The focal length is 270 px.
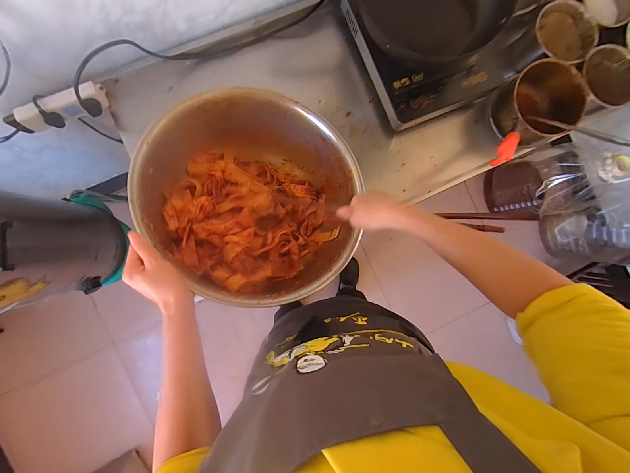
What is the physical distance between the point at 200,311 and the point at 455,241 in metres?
1.20

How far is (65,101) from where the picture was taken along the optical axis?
0.58m

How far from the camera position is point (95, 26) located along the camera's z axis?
1.705ft

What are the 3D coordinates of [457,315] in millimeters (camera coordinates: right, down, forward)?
(553, 307, 1063)

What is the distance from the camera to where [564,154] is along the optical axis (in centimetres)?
113.1

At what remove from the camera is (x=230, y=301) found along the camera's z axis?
1.331ft

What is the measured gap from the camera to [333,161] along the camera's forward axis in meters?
0.57

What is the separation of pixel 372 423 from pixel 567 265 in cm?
155.1

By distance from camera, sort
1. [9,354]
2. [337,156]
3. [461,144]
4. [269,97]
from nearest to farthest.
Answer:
[269,97] < [337,156] < [461,144] < [9,354]

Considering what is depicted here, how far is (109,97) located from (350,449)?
0.81 meters

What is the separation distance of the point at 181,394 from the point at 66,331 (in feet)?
4.40

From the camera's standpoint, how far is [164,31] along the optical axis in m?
0.58

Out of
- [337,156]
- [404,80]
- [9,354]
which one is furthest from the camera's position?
[9,354]

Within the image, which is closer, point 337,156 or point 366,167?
point 337,156

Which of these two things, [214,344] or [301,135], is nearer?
[301,135]

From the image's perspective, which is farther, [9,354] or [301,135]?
[9,354]

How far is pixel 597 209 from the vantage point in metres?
1.14

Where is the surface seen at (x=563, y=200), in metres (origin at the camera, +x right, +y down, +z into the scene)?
(0.929, -0.133, 1.025)

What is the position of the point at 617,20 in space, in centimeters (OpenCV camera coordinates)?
(72.7, -52.0, 66.0)

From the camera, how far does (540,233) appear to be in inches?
51.07

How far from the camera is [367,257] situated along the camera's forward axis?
4.172ft

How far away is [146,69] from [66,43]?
13.6cm

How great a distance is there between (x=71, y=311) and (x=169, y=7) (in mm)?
1291
